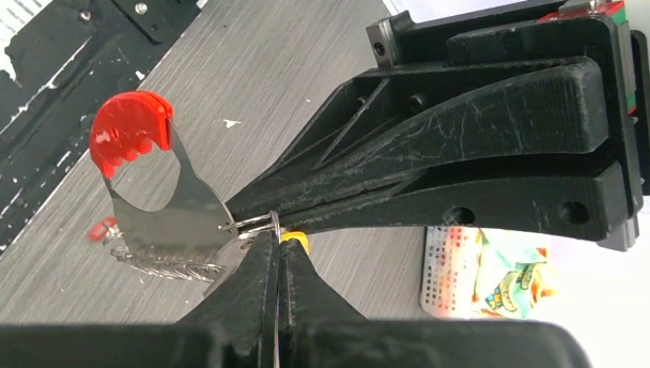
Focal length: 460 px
> For this image, is the camera closer to the spot at pixel (187, 139) or not, when compared with the spot at pixel (649, 234)?
yes
